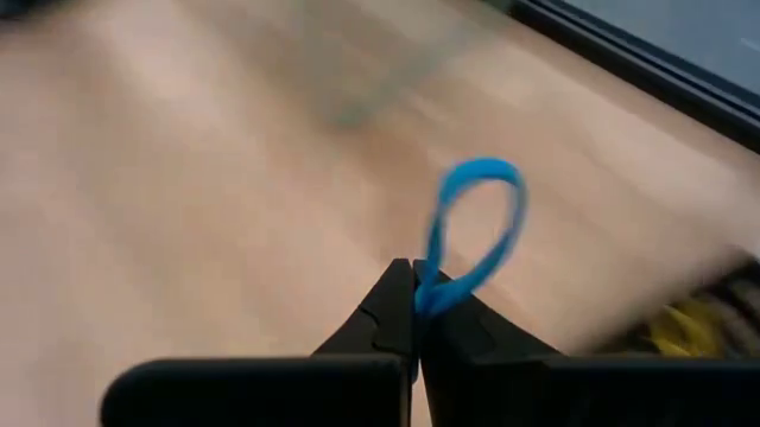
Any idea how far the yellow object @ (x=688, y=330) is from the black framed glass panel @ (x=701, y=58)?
31.9 cm.
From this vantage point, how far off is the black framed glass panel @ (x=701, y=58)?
40.0 cm.
